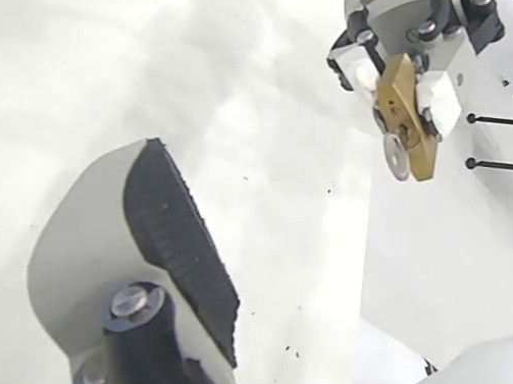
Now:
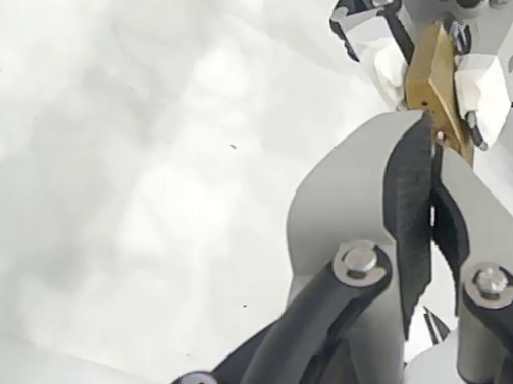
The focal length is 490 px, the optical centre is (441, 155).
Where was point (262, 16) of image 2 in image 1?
[272, 72]
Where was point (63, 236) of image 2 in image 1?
hidden
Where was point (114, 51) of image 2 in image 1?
[151, 95]
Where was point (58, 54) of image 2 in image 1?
[107, 95]
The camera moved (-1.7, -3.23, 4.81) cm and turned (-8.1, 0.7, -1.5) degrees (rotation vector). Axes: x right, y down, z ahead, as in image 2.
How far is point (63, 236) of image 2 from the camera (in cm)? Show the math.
Match in image 1: hidden, so can't triangulate
Estimated depth ≈ 20.8 cm
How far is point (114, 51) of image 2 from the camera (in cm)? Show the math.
Match in image 1: (151, 95)
Lens distortion: too large to triangulate
Estimated depth ≈ 26.0 cm
